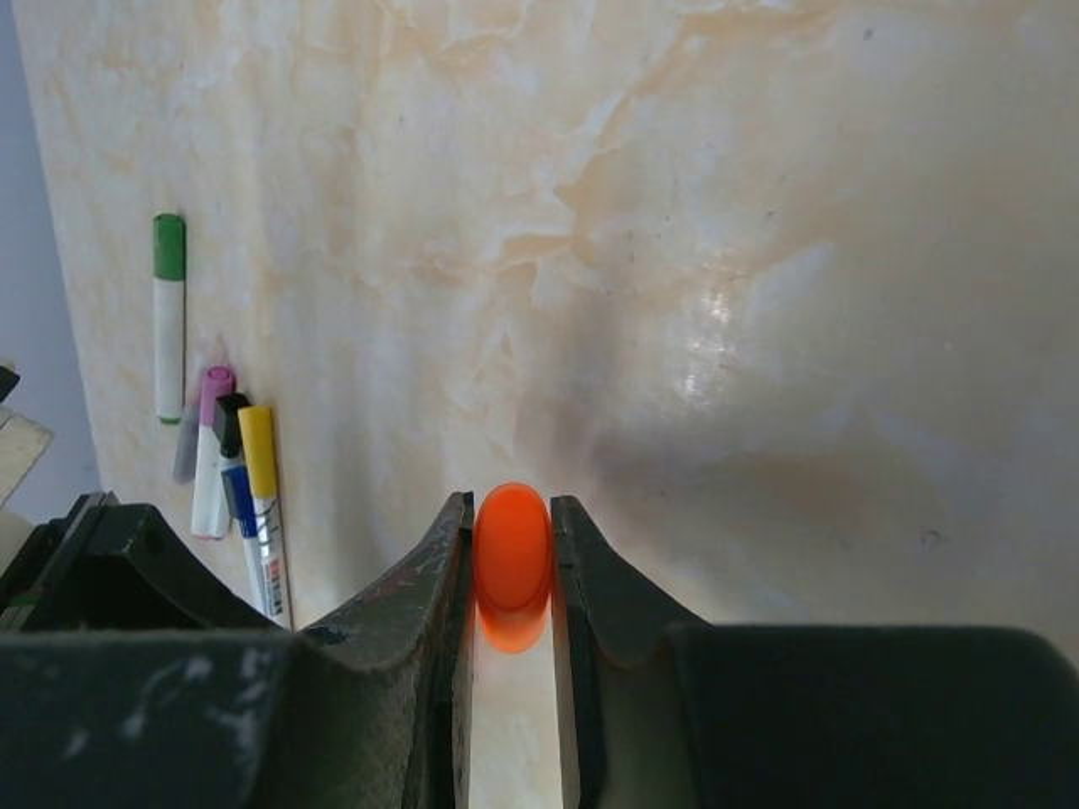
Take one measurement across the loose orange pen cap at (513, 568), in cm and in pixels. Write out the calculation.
Actual span: about 3.2 cm
Edges: (513, 482), (513, 653)
Span in the image = 653 - 482 = 171 px
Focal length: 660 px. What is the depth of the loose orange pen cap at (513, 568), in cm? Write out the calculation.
Depth = focal length * actual span / span in the image = 660 * 3.2 / 171 = 12.4 cm
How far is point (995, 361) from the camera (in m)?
0.09
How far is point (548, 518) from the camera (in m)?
0.13
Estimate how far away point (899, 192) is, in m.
0.10
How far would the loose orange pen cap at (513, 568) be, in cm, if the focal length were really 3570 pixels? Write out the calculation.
Depth = focal length * actual span / span in the image = 3570 * 3.2 / 171 = 66.8 cm
